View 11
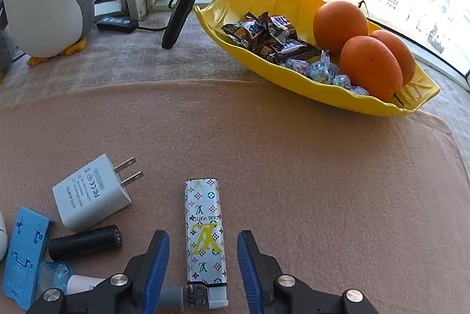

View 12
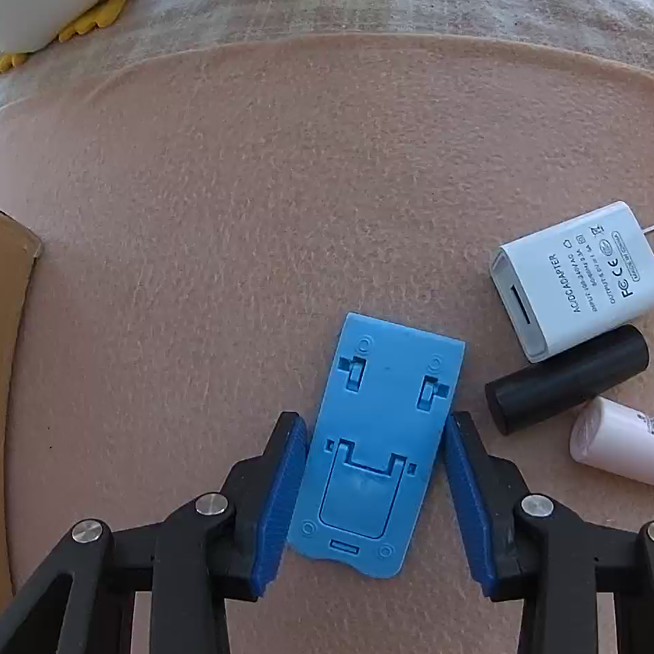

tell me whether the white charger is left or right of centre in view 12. right
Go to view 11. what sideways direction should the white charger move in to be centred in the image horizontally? right
